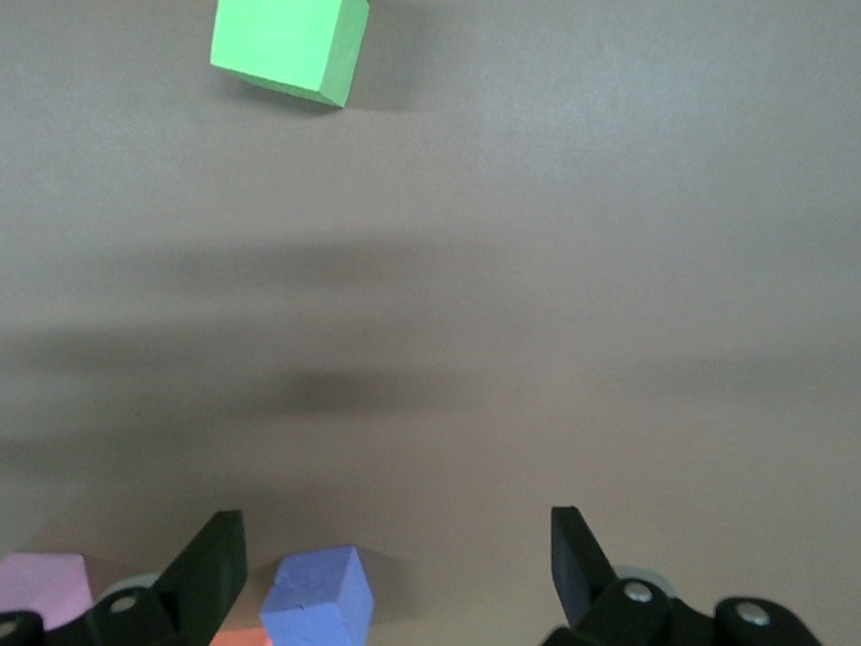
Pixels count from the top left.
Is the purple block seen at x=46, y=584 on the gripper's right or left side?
left
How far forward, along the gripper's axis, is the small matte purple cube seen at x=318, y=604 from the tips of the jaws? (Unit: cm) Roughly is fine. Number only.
18
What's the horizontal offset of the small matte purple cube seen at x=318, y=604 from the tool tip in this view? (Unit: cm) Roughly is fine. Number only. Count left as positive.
7
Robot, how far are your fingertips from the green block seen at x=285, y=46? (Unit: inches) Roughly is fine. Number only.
9
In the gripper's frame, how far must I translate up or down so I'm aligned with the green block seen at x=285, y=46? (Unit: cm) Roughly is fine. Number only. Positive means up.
18
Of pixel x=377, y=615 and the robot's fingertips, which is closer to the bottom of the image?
pixel x=377, y=615
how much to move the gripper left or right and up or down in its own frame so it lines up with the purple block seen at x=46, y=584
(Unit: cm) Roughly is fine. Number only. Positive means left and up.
(29, -17)
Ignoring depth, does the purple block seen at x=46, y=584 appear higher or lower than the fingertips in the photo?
lower
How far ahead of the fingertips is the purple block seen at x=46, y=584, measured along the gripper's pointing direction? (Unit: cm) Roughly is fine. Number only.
22
